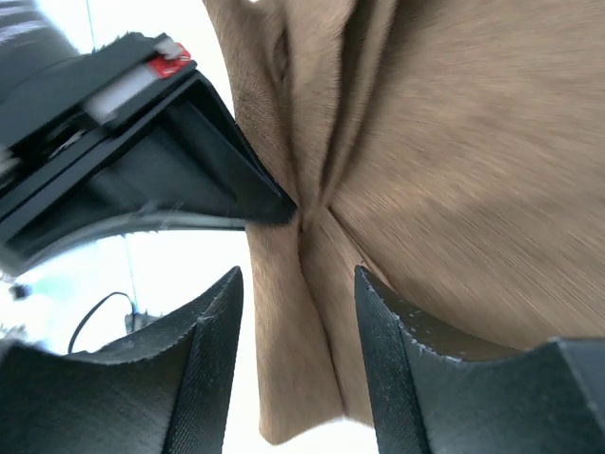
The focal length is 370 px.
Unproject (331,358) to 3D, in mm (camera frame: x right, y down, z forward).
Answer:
(15, 70, 197)

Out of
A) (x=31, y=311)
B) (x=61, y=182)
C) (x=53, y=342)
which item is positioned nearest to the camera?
(x=61, y=182)

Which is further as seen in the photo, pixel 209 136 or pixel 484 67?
pixel 209 136

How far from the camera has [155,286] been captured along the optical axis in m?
0.336

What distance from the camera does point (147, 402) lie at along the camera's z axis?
58 millimetres

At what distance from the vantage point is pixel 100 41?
340 millimetres

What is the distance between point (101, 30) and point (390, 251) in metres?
0.339

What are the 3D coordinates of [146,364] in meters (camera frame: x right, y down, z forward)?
(-0.027, 0.024, 0.064)

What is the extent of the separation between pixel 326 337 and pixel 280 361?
29mm

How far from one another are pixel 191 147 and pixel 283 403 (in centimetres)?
12.6

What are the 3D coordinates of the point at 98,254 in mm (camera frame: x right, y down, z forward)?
(-230, 31, 415)

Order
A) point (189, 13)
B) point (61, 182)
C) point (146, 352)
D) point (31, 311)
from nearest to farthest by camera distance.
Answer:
point (146, 352) → point (61, 182) → point (189, 13) → point (31, 311)

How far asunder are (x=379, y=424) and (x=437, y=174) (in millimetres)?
96

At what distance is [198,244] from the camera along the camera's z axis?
281mm

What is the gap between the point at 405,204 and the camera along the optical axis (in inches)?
6.32

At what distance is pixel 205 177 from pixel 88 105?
2.04 inches

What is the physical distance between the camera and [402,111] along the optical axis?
157 mm

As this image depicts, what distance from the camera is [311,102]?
0.591 ft

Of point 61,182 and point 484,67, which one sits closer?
point 61,182

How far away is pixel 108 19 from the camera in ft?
1.064

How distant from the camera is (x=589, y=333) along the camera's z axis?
4.86 inches

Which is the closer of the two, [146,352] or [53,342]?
[146,352]

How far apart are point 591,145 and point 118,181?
0.155m
